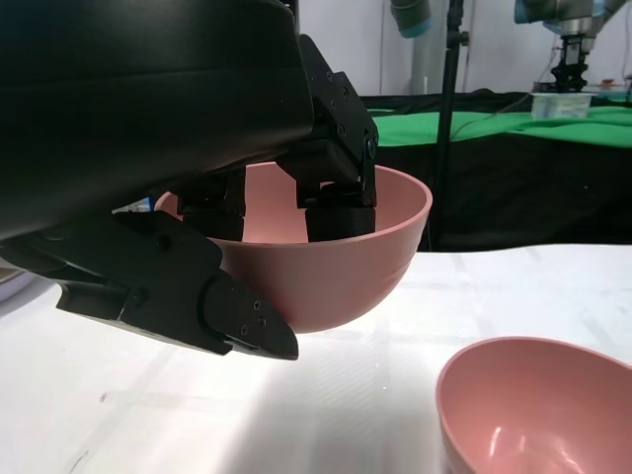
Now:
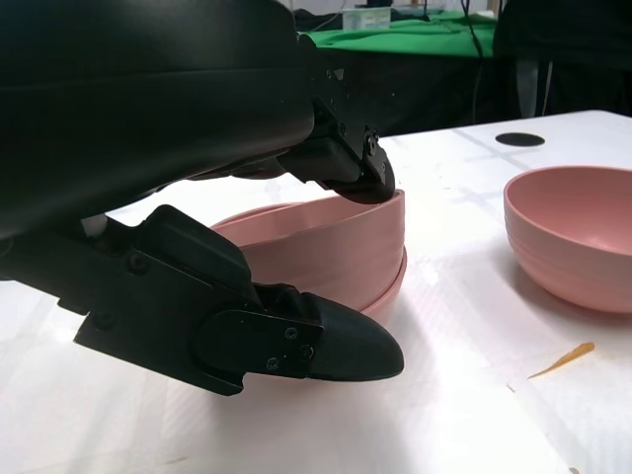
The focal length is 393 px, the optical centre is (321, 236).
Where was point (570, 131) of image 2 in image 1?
out of view
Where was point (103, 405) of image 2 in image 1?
out of view
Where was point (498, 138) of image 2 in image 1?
out of view
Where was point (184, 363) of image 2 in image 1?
on the gripper
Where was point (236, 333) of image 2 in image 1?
on the gripper
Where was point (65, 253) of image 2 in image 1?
on the gripper
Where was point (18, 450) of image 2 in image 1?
out of view
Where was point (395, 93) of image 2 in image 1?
[587, 186]
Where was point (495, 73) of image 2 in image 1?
out of view
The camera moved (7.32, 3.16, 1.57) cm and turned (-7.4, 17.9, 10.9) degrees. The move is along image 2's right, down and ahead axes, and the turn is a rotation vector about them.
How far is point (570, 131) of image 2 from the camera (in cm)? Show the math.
Match in image 1: out of view, so can't triangulate
Depth ≈ 53.8 cm
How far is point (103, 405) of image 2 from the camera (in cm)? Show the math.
Match in image 1: out of view, so can't triangulate
Depth ≈ 19.8 cm
